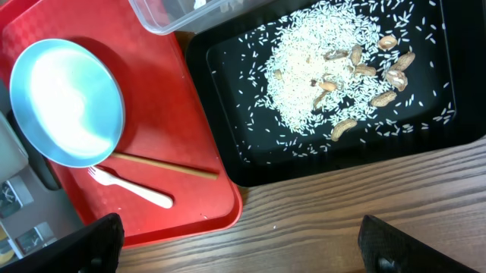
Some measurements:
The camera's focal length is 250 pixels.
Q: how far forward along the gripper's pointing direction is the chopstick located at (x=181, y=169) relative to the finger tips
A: approx. 235 mm
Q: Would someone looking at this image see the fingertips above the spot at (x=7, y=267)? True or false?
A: true
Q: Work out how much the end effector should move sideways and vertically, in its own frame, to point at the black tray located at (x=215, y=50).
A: left: 33 mm / up: 42 mm
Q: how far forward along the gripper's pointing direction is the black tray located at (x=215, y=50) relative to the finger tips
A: approx. 245 mm
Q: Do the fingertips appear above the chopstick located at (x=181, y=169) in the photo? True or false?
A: false
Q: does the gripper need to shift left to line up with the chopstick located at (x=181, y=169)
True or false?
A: true
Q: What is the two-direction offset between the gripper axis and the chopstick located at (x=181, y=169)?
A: left: 89 mm / down: 123 mm
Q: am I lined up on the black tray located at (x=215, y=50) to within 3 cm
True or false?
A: false
